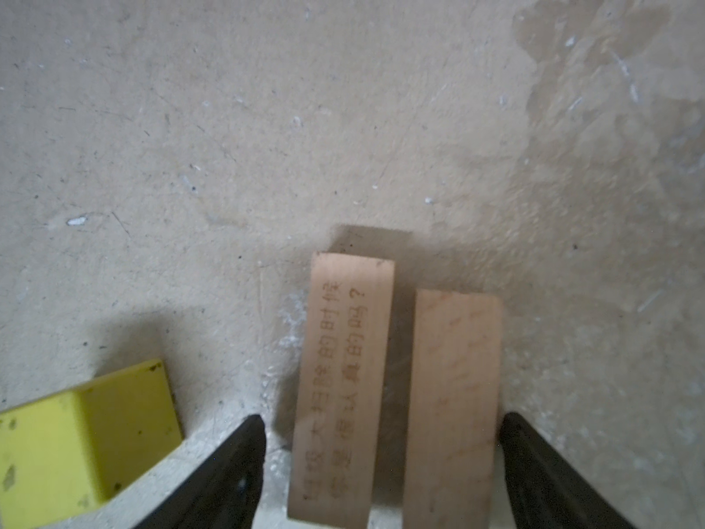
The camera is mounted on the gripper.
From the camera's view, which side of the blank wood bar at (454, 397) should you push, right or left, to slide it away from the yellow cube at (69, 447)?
left
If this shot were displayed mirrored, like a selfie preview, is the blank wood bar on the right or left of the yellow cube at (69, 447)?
left
